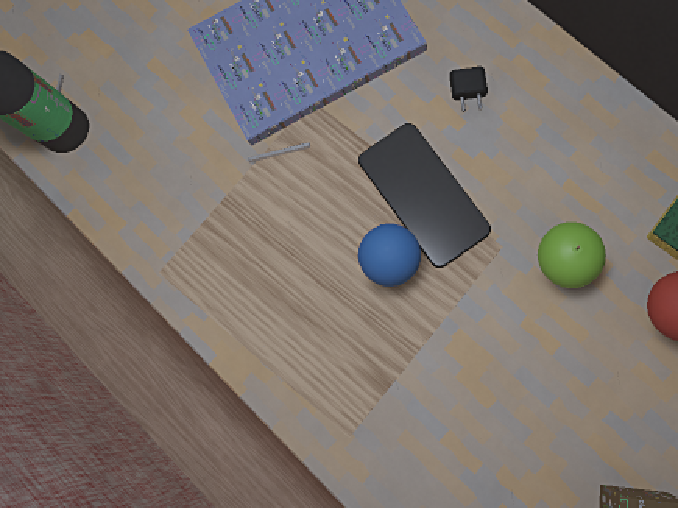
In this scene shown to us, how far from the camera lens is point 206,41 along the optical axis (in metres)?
0.85

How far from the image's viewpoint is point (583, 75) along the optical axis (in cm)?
79.5

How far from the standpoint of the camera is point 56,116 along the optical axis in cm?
80.2

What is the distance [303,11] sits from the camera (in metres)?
0.84

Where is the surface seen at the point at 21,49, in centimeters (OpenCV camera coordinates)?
(-38.5, -25.0, 90.2)

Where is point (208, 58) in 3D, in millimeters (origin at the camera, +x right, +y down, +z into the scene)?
(-151, -228, 843)

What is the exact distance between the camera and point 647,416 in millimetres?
714

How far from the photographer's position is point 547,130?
0.79 m

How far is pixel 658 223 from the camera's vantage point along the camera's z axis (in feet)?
2.38

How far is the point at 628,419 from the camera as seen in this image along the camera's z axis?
0.72 m

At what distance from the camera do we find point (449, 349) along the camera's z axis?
2.484 ft
